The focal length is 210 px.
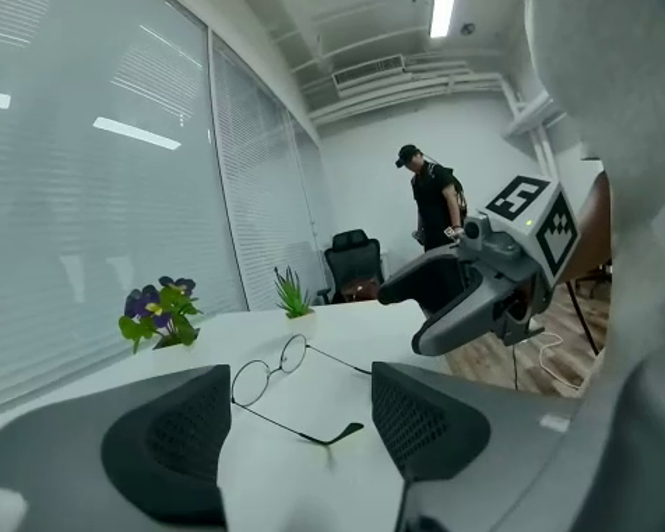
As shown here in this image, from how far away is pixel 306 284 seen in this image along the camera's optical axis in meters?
1.462

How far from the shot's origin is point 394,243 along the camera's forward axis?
283.5 cm

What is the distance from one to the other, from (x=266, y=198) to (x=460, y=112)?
10.931ft

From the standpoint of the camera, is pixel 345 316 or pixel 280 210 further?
pixel 280 210

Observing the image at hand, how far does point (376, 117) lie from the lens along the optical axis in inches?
108.74

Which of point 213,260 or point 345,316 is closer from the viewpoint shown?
point 345,316

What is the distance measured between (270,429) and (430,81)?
3527 mm

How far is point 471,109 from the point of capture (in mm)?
2489

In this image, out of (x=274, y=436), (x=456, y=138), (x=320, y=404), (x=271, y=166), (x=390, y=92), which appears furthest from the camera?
(x=456, y=138)

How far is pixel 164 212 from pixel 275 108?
5.071 ft

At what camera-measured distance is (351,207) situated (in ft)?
9.490

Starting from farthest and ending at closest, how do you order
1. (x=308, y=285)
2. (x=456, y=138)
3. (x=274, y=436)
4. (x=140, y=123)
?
(x=456, y=138) → (x=308, y=285) → (x=140, y=123) → (x=274, y=436)

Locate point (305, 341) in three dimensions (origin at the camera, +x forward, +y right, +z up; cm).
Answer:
(35.2, -4.5, -13.1)

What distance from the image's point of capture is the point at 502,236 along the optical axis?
170mm

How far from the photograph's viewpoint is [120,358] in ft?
1.036

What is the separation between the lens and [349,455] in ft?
0.423

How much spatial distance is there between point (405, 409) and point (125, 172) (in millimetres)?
705

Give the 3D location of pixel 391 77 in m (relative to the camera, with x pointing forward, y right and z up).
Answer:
(2.093, 0.810, 2.350)

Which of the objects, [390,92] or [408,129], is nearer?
[390,92]

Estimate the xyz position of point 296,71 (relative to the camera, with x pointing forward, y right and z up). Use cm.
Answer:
(219.9, -41.0, 262.6)

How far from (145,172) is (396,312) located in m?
0.744

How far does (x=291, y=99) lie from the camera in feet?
6.097

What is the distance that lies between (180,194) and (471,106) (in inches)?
154.79
